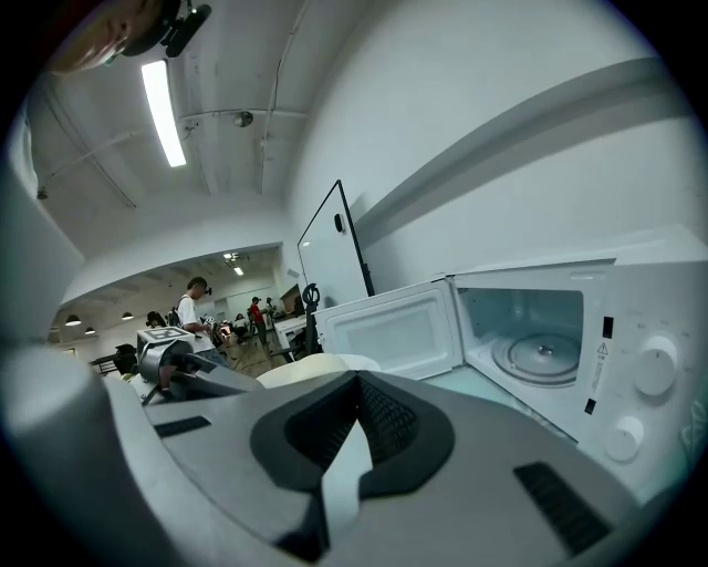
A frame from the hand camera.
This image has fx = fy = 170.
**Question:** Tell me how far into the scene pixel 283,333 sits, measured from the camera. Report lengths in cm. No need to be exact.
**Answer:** roughly 216cm

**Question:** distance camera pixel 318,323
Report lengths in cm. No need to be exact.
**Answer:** roughly 42cm

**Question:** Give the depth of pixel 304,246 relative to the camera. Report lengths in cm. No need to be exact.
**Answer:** roughly 183cm

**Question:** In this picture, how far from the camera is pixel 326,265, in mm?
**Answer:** roughly 1403mm

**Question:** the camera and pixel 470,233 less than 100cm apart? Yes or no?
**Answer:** yes

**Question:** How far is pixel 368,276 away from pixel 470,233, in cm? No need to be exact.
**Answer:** roughly 59cm

